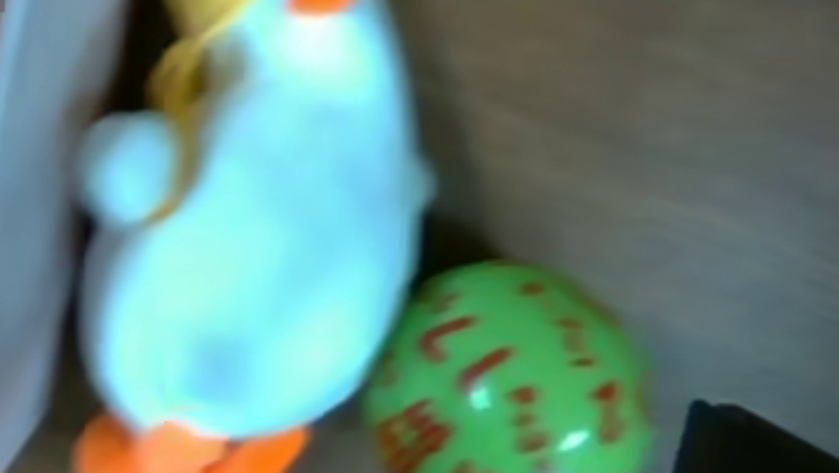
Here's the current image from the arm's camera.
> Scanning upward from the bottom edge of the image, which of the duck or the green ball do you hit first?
The green ball.
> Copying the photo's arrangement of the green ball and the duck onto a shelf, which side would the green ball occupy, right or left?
Right.
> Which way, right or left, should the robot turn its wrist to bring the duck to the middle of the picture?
Left.
